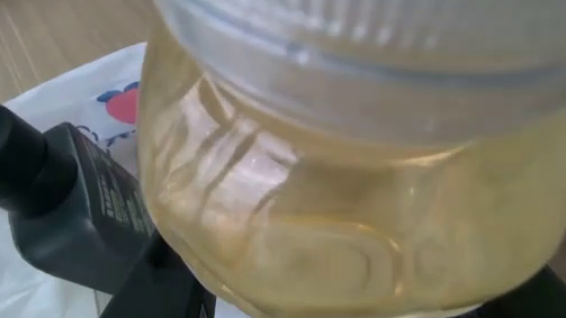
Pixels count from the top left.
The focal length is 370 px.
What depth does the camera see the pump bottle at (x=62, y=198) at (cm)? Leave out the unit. 14.5
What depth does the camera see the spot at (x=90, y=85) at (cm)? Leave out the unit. 23.6
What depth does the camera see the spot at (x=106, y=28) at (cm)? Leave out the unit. 38.2
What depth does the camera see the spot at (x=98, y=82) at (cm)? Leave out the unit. 23.7
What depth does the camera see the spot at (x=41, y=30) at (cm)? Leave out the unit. 40.2
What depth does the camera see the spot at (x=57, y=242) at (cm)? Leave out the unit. 14.4
